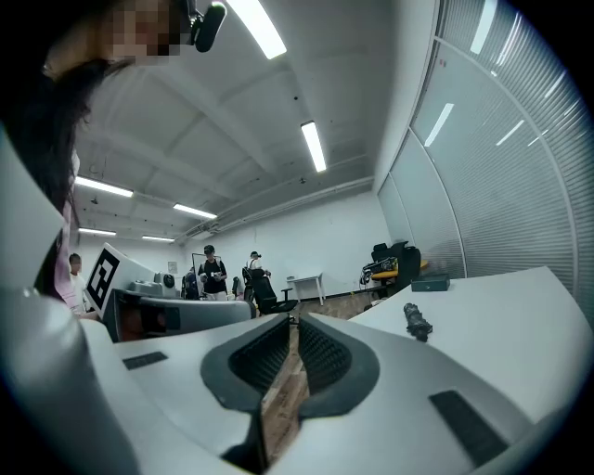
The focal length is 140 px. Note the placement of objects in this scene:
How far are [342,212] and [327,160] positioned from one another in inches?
55.71

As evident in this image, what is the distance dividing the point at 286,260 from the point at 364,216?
7.590 feet

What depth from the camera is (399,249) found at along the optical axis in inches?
45.44

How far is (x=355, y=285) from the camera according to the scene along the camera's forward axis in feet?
10.63

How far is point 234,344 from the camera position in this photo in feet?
0.21

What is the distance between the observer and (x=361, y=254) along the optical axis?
3234mm

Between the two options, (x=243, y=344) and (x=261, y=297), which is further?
(x=261, y=297)

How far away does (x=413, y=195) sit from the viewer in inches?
63.19

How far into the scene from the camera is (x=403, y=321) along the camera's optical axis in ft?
1.60

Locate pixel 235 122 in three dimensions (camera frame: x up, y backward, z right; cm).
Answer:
(200.6, -189.7, -106.8)

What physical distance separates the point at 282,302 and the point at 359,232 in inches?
94.24

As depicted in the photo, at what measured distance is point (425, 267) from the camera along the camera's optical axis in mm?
1550

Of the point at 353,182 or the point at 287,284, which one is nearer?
the point at 353,182

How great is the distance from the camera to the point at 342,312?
93.39 inches

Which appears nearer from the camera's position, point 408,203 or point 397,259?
point 397,259

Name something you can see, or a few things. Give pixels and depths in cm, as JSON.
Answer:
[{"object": "umbrella", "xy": [417, 320], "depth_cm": 38.3}]

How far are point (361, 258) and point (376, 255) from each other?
1.206 ft

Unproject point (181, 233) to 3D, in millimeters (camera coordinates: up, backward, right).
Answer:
(223, -4416, -4359)
